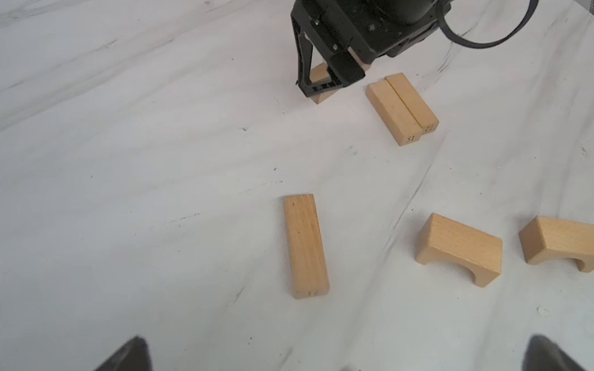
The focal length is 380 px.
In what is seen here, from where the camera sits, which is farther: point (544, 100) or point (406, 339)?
point (544, 100)

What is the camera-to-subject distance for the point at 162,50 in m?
0.420

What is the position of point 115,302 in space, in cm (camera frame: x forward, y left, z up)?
(28.4, 12.1, -7.3)

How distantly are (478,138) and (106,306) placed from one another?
1.192 ft

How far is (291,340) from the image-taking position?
0.277m

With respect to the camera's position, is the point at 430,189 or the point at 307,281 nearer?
the point at 307,281

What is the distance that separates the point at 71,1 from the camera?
451 millimetres

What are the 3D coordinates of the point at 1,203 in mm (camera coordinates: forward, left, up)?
(316, 220, -10)

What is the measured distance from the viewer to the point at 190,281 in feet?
0.967

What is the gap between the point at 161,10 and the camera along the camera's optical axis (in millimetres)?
456

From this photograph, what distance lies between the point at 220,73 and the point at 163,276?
0.208 meters

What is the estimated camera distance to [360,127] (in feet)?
1.265

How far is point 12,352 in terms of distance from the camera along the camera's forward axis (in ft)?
0.872

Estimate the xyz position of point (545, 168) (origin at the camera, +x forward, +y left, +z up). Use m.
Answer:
(0.376, -0.265, 0.016)

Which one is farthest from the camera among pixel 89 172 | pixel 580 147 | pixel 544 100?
pixel 544 100

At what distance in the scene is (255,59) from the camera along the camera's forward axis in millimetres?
426

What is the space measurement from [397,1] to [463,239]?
0.176m

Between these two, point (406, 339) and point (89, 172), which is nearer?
point (406, 339)

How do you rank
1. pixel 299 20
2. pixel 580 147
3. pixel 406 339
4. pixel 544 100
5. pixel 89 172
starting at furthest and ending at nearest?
1. pixel 544 100
2. pixel 580 147
3. pixel 89 172
4. pixel 406 339
5. pixel 299 20

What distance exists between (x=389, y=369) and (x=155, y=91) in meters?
0.314

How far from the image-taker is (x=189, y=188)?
33.4 cm

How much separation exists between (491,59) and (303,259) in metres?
0.372

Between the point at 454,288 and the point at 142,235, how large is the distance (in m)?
0.248
